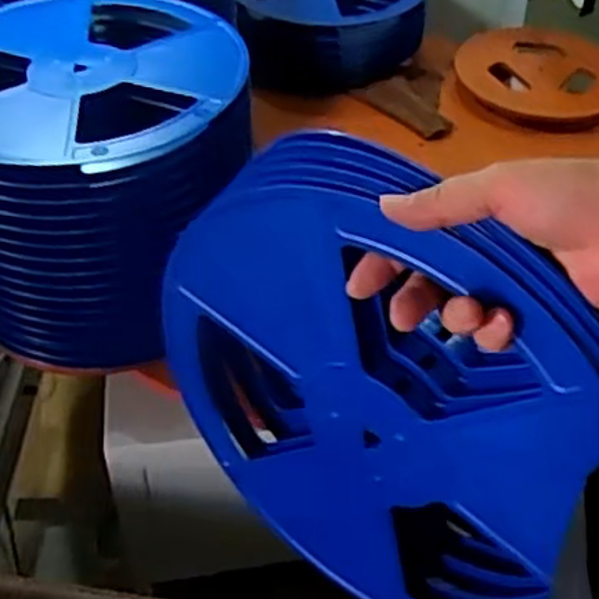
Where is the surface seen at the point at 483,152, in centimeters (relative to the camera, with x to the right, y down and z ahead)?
(27.1, -21.7, 128.3)

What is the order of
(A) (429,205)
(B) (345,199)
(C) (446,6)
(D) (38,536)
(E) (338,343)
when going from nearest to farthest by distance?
(A) (429,205)
(B) (345,199)
(E) (338,343)
(D) (38,536)
(C) (446,6)

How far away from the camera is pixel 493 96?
1331mm

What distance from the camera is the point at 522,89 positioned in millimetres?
1347

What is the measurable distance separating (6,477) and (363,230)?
1.10 metres

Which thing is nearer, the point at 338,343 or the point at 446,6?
the point at 338,343

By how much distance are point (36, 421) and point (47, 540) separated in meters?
0.19

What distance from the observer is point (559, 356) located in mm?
403

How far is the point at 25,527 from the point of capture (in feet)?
4.59

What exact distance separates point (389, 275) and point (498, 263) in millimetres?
61

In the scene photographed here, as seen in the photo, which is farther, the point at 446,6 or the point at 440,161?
the point at 446,6

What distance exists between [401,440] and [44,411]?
108.0 cm

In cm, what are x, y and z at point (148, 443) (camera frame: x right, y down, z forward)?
(-17.2, 16.4, 103.0)

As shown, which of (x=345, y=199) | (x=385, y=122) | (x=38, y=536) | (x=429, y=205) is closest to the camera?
(x=429, y=205)

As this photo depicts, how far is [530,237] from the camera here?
387mm

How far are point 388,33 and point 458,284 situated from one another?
102.1cm

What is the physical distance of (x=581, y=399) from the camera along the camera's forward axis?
40.4 centimetres

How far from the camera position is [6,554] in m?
1.39

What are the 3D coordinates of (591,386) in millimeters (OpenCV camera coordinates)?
(133, 40, 397)

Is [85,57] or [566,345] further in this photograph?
[85,57]

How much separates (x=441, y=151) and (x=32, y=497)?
2.638 ft

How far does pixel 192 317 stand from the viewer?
1.844 ft

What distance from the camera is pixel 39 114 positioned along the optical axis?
0.81 metres
